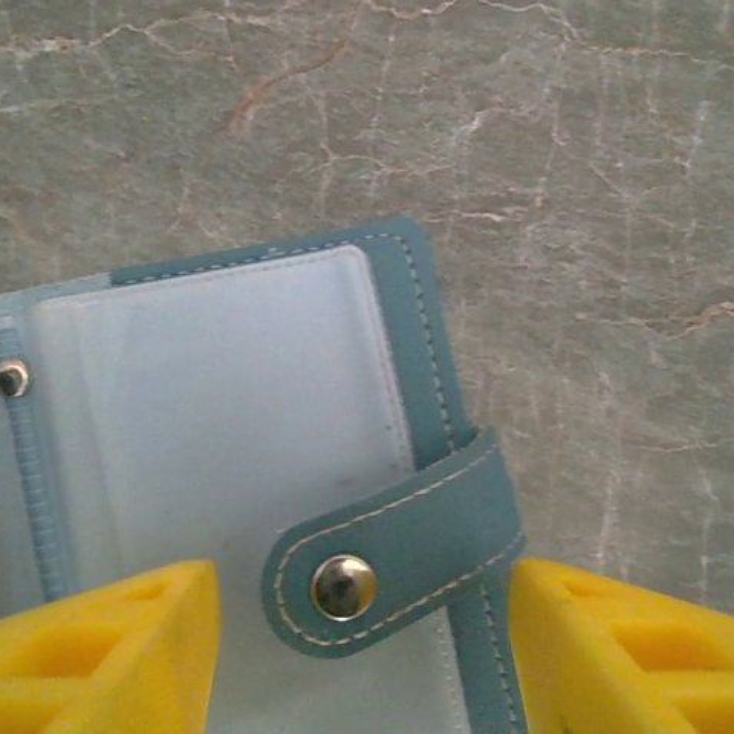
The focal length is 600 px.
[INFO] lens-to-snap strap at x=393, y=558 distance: 4 inches
